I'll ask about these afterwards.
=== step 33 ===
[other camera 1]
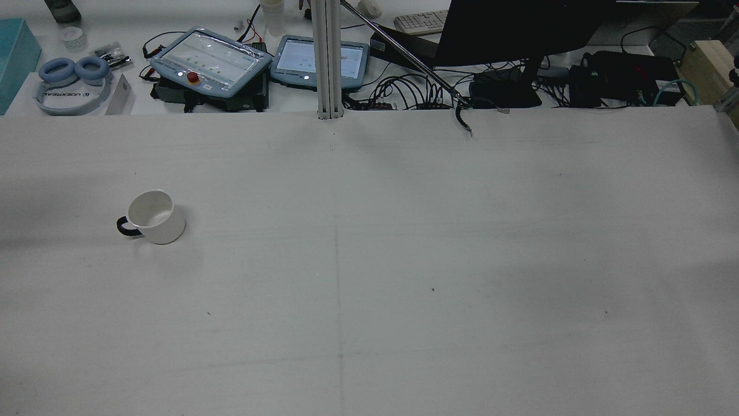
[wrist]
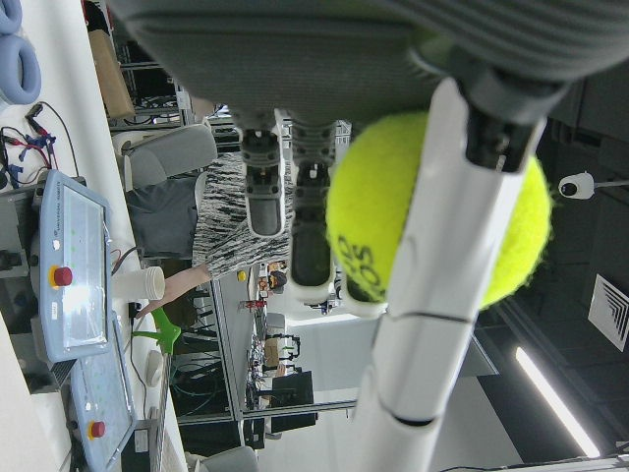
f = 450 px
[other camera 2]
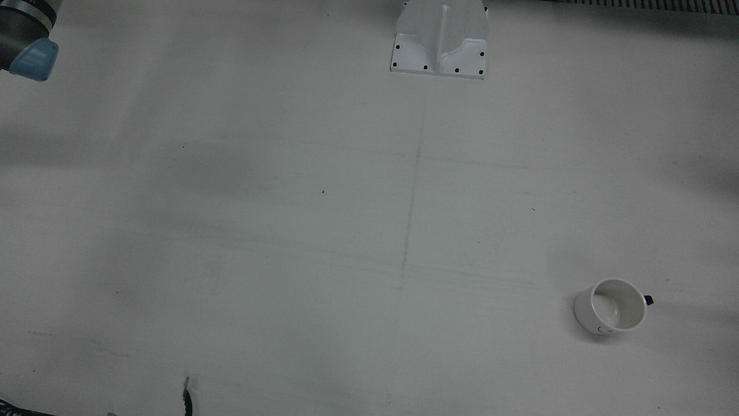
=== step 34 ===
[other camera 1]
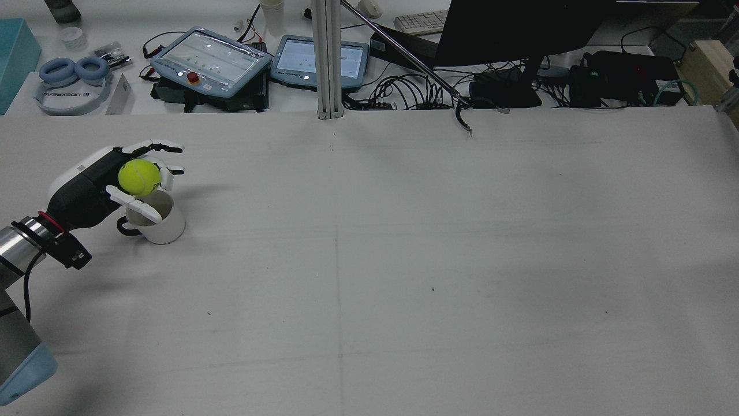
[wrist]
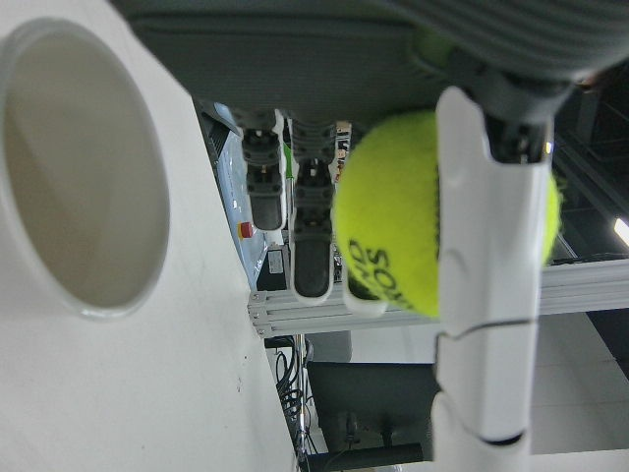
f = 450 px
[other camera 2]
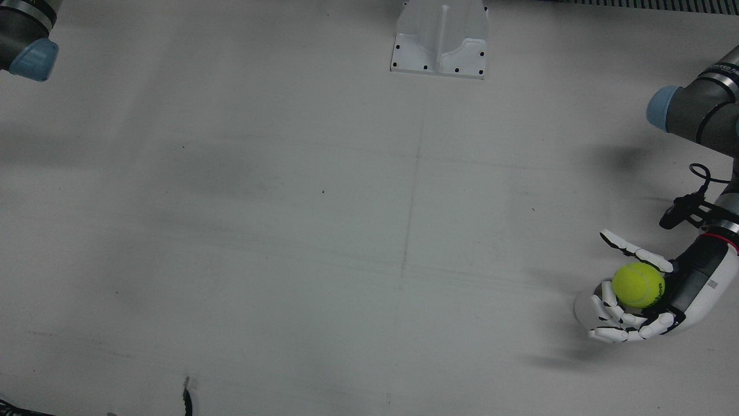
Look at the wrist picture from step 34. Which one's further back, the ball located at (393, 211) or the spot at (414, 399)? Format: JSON {"value": "spot at (414, 399)"}
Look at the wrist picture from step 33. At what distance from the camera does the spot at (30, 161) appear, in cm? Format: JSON {"value_cm": 81.1}
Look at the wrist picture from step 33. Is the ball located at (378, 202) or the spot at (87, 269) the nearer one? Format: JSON {"value": "ball located at (378, 202)"}
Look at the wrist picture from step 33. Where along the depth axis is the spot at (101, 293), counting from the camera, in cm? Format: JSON {"value_cm": 85.6}
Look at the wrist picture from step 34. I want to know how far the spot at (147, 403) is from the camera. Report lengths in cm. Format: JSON {"value_cm": 33.6}
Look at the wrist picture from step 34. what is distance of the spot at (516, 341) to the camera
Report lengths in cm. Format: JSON {"value_cm": 7.7}
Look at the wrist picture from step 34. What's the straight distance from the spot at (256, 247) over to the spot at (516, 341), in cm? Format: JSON {"value_cm": 83.4}
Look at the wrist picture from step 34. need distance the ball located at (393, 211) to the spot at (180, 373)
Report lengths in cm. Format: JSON {"value_cm": 35.1}
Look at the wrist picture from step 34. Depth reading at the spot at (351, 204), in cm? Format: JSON {"value_cm": 10.3}
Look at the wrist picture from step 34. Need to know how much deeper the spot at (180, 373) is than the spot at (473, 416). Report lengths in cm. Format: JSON {"value_cm": 31.5}
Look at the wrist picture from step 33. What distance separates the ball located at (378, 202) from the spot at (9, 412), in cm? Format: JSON {"value_cm": 68.0}
